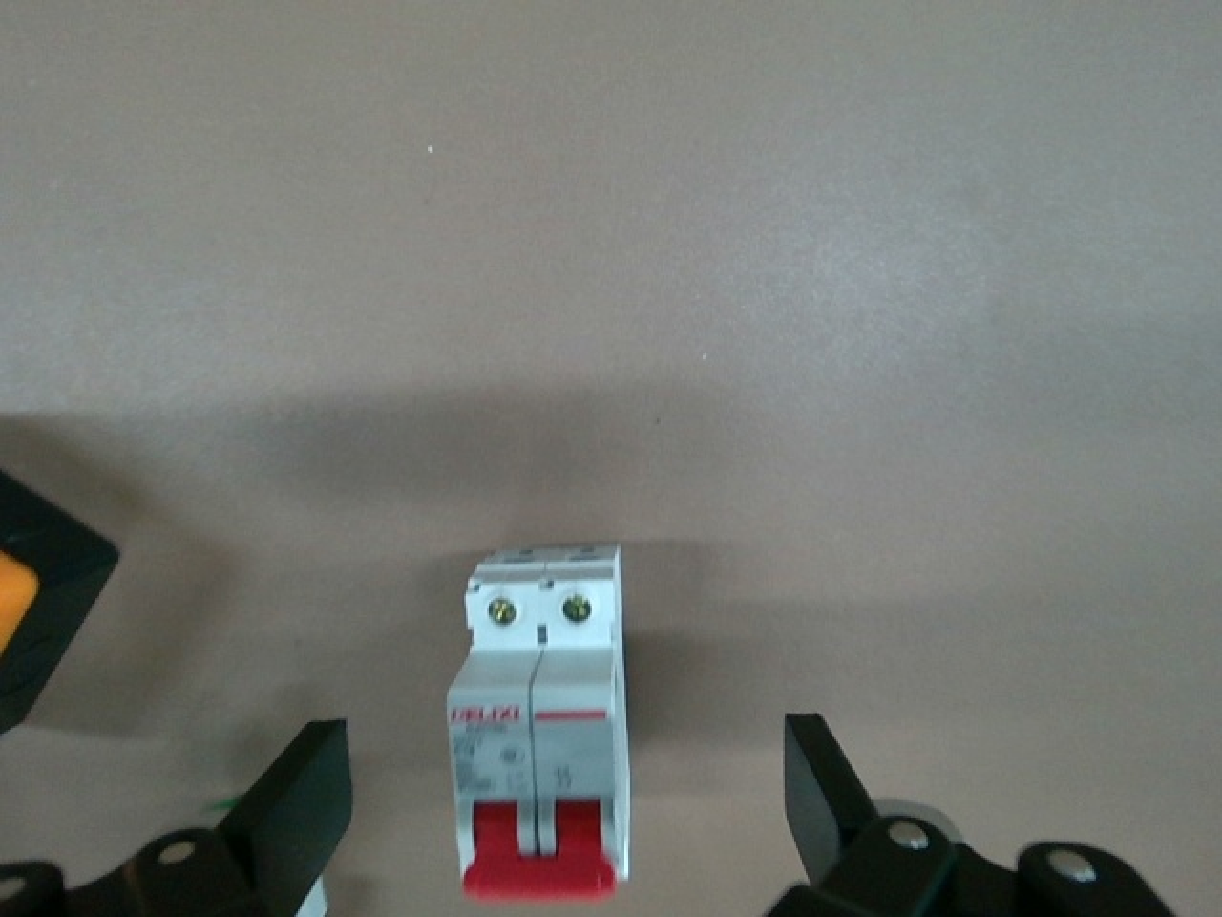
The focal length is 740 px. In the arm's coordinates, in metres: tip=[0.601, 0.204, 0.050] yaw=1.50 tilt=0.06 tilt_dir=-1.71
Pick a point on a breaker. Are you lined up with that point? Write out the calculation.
Breaker: at (537, 692)
Going straight down, the gripper lands at: (566, 730)
Offset right in the picture: about -0.007 m
Offset up in the picture: about 0.010 m
Picture right, in the arm's axes = (cos(yaw), sin(yaw)) = (cos(1.50), sin(1.50)) = (0.071, 0.997)
Picture up, in the arm's axes = (-sin(yaw), cos(yaw)) = (-0.997, 0.071)
Move = offset right * picture right + offset up * picture up = -0.007 * (0.071, 0.997) + 0.010 * (-0.997, 0.071) = (-0.010, -0.006) m
Target = tip + move = (0.601, 0.204) + (-0.010, -0.006) = (0.591, 0.198) m
Distance to move = sqrt((-0.010)^2 + (-0.006)^2) = 0.012 m
Lined up (within 0.02 m)? 0.012 < 0.02, so yes
